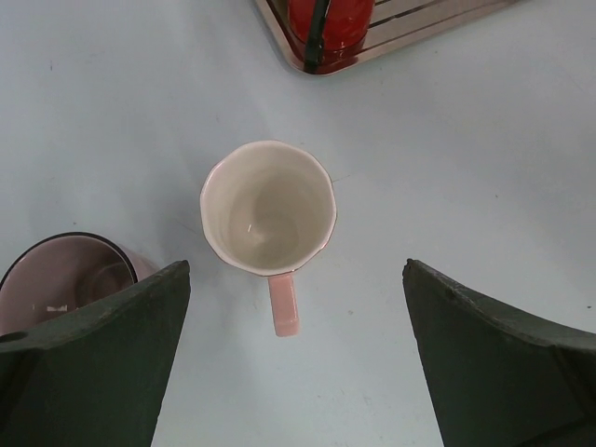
Left/right direction to push the tray located at x=400, y=22 to the cup located at x=267, y=200: left.
The sideways direction that takes the gripper away from the red mug located at x=348, y=16 is left.
In image terms, the vertical direction the cup located at x=267, y=200 must move to reach the tray located at x=400, y=22 is up.
Sliding the red mug located at x=348, y=16 over to the cup located at x=267, y=200 would move it in the image in this vertical direction: down.
